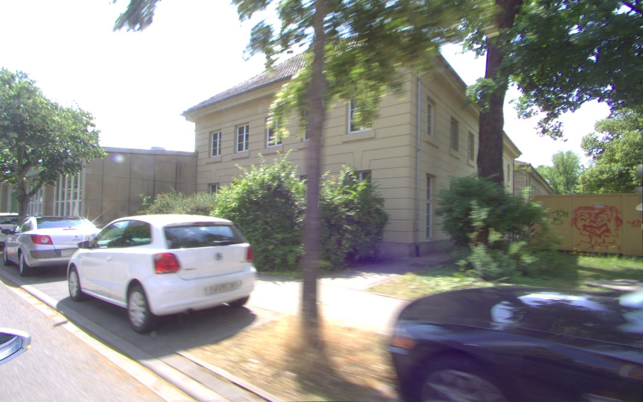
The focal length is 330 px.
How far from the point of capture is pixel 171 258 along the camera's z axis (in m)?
3.88

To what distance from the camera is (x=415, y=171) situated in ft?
41.6

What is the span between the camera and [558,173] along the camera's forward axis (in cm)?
7853

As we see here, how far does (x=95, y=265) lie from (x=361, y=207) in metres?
6.78

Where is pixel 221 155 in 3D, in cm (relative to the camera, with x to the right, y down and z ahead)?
(-600, -297, 1970)

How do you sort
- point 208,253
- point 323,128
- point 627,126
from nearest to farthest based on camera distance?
point 323,128
point 208,253
point 627,126

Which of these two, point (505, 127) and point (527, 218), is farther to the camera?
point (505, 127)

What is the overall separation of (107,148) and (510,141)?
27759 mm

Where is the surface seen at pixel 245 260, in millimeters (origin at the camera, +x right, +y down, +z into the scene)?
(-1128, 752, 4844)

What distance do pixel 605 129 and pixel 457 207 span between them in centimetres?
2457

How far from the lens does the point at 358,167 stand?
538 inches

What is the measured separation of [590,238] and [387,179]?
31.5ft

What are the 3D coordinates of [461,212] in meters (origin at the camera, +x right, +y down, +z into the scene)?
(3.66, 0.14, 8.59)

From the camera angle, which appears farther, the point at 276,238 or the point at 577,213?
the point at 577,213

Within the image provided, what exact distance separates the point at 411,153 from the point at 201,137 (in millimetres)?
14329

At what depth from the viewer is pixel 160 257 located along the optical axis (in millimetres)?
4028

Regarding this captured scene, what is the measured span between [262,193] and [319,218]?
5589mm

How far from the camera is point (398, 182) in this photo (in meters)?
12.6

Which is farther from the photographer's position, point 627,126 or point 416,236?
point 627,126

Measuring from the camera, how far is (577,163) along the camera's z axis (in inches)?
2955

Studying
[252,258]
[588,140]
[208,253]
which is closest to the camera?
[208,253]

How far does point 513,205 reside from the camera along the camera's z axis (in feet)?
28.4

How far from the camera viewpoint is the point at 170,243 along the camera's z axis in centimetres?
410
